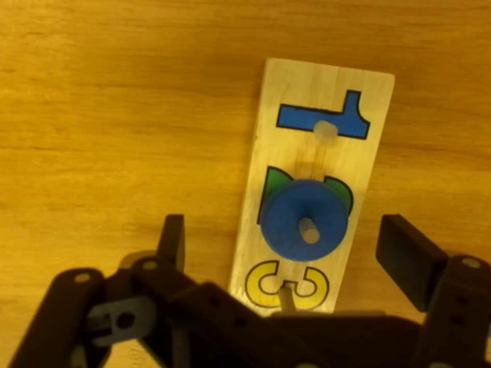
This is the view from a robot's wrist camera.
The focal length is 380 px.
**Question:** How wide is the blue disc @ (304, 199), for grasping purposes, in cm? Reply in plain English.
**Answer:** The blue disc @ (304, 199) is roughly 3.8 centimeters across.

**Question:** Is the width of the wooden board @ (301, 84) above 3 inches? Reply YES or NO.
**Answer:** NO

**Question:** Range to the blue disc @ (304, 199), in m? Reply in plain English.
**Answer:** The blue disc @ (304, 199) appears at a camera distance of 0.170 meters.

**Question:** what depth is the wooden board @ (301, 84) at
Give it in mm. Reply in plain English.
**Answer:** The wooden board @ (301, 84) has a depth from the camera of 164 millimeters.

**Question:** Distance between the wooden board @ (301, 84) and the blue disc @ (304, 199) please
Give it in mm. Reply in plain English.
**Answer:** A straight line from the wooden board @ (301, 84) to the blue disc @ (304, 199) would be 51 millimeters long.

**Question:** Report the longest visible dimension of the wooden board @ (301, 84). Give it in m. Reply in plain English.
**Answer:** At its longest, the wooden board @ (301, 84) measures roughly 0.108 meters.

